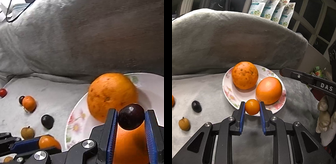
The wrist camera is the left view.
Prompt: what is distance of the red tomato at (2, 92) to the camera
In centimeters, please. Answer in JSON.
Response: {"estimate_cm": 52.0}

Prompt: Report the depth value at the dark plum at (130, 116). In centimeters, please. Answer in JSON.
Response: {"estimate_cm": 11.4}

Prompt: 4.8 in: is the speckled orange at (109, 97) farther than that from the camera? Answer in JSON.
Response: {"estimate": true}

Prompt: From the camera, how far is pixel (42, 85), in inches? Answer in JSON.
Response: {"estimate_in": 17.1}

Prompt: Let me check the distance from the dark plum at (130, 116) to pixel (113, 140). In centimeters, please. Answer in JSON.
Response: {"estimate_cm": 3.2}

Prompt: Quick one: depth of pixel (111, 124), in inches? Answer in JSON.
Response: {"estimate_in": 3.9}

